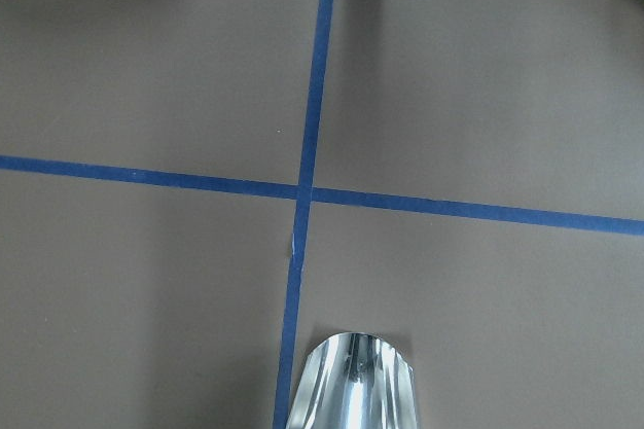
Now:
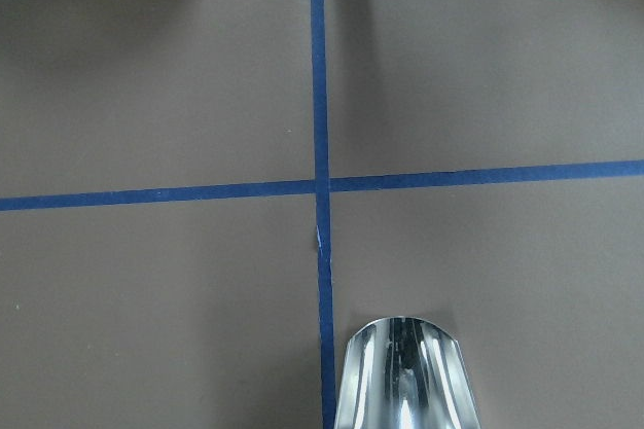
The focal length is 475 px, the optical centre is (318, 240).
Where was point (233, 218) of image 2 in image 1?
[209, 212]
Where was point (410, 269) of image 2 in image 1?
[379, 288]
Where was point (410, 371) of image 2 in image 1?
[363, 386]
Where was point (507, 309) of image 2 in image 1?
[462, 339]
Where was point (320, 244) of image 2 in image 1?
[294, 251]
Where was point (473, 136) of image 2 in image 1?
[460, 168]
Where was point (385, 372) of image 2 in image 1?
[339, 383]
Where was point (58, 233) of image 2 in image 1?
[22, 198]
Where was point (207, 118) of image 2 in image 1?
[193, 103]
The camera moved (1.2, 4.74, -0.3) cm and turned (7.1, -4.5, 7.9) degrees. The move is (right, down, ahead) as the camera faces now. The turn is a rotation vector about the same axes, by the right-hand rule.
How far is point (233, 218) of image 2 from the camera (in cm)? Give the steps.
Match in image 1: (209, 212)
Lens distortion: small
Corrected for the turn = (209, 212) rotated by (-7.1, 4.5, -7.9) degrees = (249, 283)
Shift in y = 283 − 218 = 65 px
Pixels from centre = 283 − 240 = 43 px
Depth = (focal length × move down − pixels from centre × move ahead) ÷ shift = (475 × 4.74 − 43 × (-0.3)) ÷ 65 = (2251.5 − (-12.9)) ÷ 65 = 2264.4 ÷ 65 = 34.8 cm
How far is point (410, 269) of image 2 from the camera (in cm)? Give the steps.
Match in image 1: (379, 288)
Lens distortion: small
Corrected for the turn = (379, 288) rotated by (-7.1, 4.5, -7.9) degrees = (429, 338)
Shift in y = 338 − 269 = 69 px
Pixels from centre = 338 − 240 = 98 px
Depth = (focal length × move down − pixels from centre × move ahead) ÷ shift = (475 × 4.74 − 98 × (-0.3)) ÷ 69 = (2251.5 − (-29.4)) ÷ 69 = 2280.9 ÷ 69 = 33.1 cm
